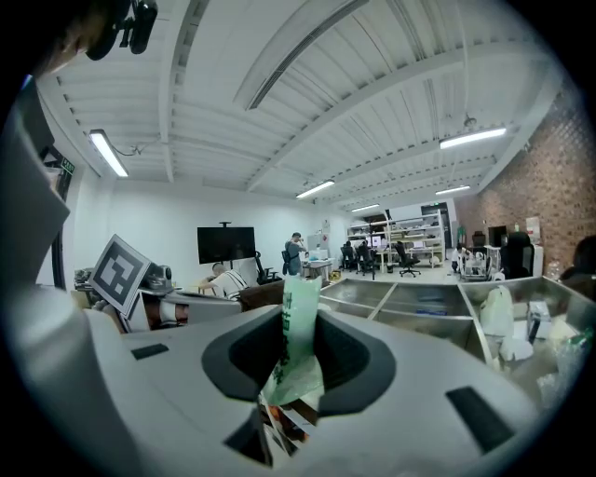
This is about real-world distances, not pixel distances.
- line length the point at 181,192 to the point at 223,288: 7.5 feet.
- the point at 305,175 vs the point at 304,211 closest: The point at 305,175.
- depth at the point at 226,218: 9.9 feet.
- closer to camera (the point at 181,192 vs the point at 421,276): The point at 181,192.
